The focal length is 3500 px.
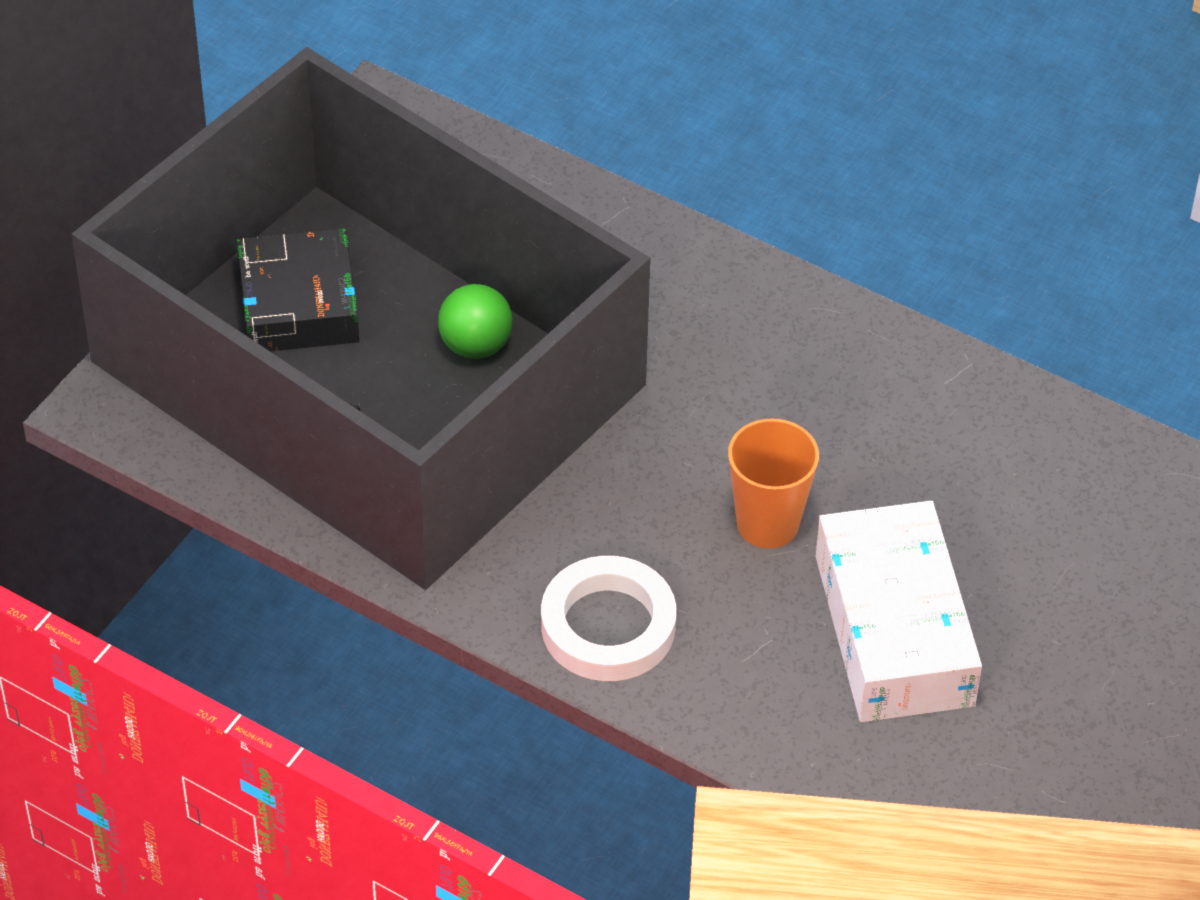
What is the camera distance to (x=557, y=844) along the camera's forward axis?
12.385 ft

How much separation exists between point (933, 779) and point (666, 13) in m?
1.912

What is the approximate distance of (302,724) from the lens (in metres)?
3.869

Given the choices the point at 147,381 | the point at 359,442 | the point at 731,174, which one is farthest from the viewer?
the point at 731,174

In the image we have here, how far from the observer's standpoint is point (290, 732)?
3862 mm

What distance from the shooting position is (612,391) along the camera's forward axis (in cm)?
309.1

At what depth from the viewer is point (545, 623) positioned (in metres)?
2.944

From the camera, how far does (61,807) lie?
9.745 feet

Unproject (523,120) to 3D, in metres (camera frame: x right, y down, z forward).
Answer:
(-0.097, -0.420, 4.459)

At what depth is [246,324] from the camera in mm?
3125

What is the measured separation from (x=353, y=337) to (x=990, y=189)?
1444mm

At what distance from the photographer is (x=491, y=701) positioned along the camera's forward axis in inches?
153.22

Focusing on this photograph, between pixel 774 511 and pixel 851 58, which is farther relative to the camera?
pixel 851 58

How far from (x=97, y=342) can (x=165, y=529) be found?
2.884ft

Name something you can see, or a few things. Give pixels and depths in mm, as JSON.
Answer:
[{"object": "cup", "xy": [771, 479], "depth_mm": 3039}]

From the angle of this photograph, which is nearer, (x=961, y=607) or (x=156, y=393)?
(x=961, y=607)

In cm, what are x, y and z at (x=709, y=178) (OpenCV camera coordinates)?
(13.8, -34.1, 439.9)

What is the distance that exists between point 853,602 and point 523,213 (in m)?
0.464
